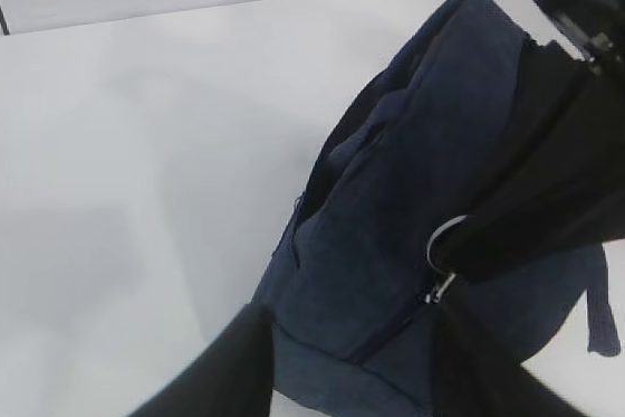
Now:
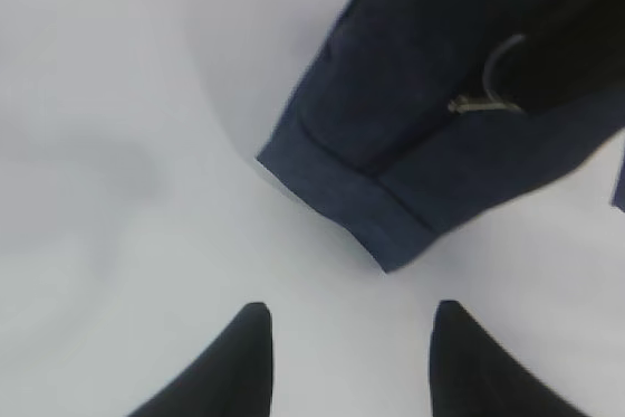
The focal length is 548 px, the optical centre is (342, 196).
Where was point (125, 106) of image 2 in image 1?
[100, 221]
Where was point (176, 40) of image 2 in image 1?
[158, 164]
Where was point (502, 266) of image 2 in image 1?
hidden
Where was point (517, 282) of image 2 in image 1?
hidden
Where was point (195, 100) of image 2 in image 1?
[169, 218]
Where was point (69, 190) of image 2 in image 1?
[32, 299]
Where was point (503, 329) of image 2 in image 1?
out of view
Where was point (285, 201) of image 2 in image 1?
hidden
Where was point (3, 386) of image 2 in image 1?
out of view
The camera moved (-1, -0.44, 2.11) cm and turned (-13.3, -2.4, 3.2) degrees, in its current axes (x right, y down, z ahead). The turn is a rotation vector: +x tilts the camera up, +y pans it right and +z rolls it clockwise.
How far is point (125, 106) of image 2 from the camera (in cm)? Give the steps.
Same point in image 1: (100, 221)
Lens distortion: small
With the camera's turn undone = (100, 221) rotated by (13.3, 2.4, -3.2) degrees = (122, 106)
Shift in x = 122 - 125 = -3 px, too small to triangulate
Estimated depth ≈ 36.1 cm
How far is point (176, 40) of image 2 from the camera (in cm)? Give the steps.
Same point in image 1: (158, 164)
Lens distortion: small
With the camera's turn undone = (158, 164) rotated by (13.3, 2.4, -3.2) degrees = (171, 44)
Shift in x = 171 - 176 = -5 px, too small to triangulate
Estimated depth ≈ 38.5 cm
